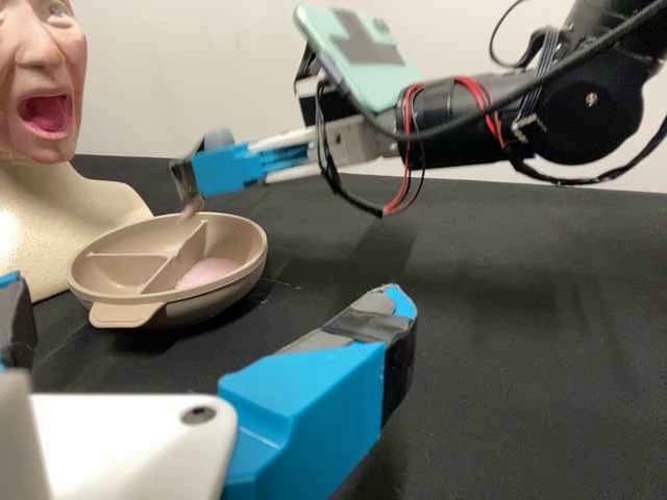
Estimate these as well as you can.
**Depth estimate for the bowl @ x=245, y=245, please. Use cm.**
47.7

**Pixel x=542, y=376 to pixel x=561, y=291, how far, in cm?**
11.7

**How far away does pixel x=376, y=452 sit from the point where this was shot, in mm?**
282

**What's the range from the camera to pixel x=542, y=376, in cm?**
32.9

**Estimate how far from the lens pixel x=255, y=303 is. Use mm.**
426

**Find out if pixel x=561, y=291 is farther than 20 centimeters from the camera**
Yes.

